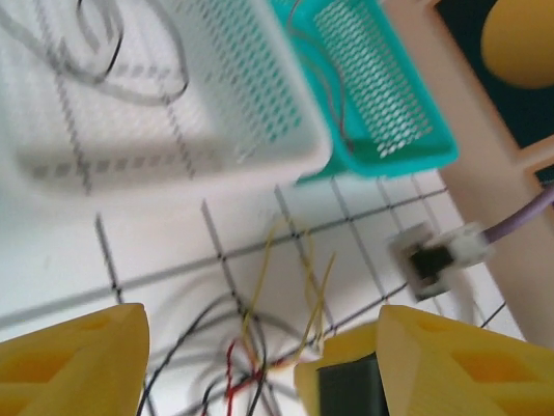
What's the depth of the white basket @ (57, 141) in this frame? In cm, please. Digits only.
32.0
Please say if the white basket is on the left or right of the tool.
left
